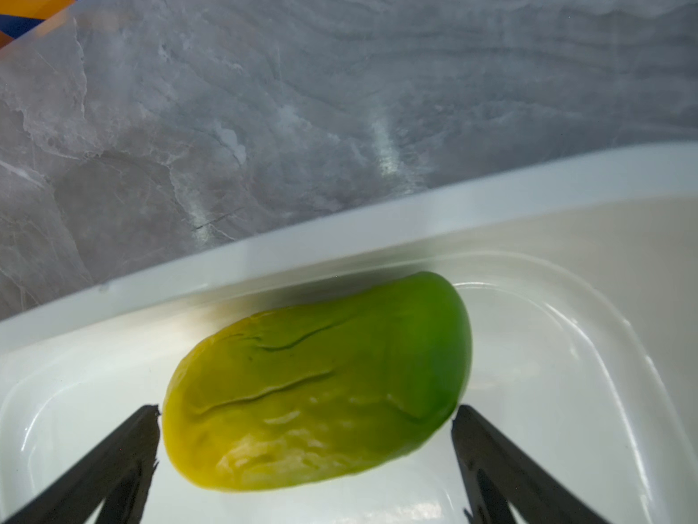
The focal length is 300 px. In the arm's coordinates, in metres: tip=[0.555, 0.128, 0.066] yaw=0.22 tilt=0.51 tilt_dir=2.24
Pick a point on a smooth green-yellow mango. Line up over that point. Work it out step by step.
Smooth green-yellow mango: at (319, 389)
Where the gripper would land: (307, 421)
Error right in the image ≈ 0.005 m
Error up in the image ≈ 0.011 m
Image right, in the arm's axes = (cos(yaw), sin(yaw)) = (cos(0.22), sin(0.22)) = (0.976, 0.218)
Image up, in the arm's axes = (-sin(yaw), cos(yaw)) = (-0.218, 0.976)
Move = error right * image right + error up * image up = 0.005 * (0.976, 0.218) + 0.011 * (-0.218, 0.976) = (0.002, 0.012) m
New position = tip + move = (0.555, 0.128) + (0.002, 0.012) = (0.557, 0.140) m
Length of the move = sqrt(0.002^2 + 0.012^2) = 0.012 m
Already lined up (within 0.02 m)? 0.012 < 0.02, so yes
